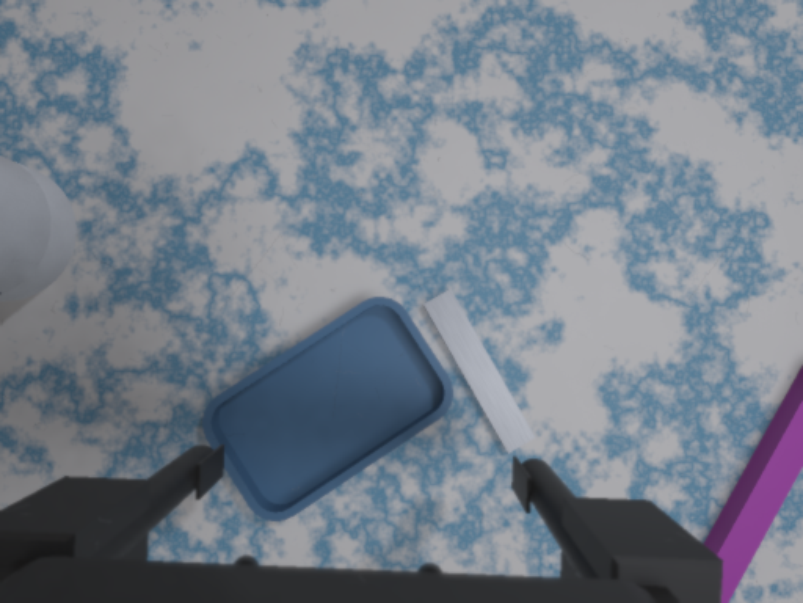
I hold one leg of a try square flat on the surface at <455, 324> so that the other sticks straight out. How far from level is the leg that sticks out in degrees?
90

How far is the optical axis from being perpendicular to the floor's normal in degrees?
87

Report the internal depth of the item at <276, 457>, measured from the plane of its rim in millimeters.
8

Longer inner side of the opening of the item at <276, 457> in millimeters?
98

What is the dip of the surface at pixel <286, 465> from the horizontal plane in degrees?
0

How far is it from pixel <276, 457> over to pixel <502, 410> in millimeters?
107

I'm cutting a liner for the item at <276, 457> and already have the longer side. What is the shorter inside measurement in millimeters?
55

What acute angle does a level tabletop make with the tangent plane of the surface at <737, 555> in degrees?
0

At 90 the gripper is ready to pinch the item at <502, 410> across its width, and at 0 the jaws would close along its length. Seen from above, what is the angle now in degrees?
58

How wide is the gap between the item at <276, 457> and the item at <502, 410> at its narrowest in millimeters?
7

